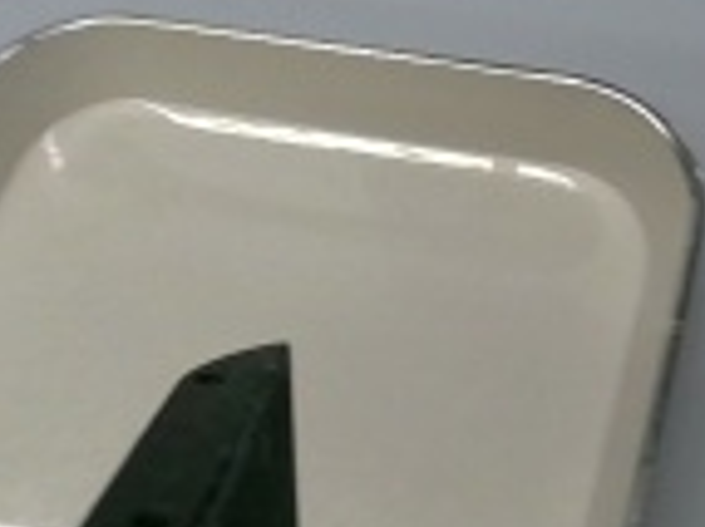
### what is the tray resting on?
a plain grey surface

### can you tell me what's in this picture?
a shiny off-white tray with rounded corners on a grey surface, with a dark gripper finger reaching in over it.

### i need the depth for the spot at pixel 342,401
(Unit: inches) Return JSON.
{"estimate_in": 7.6}

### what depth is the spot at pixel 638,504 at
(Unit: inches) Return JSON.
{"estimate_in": 6.1}

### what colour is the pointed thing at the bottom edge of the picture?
it's a very dark green, almost black.

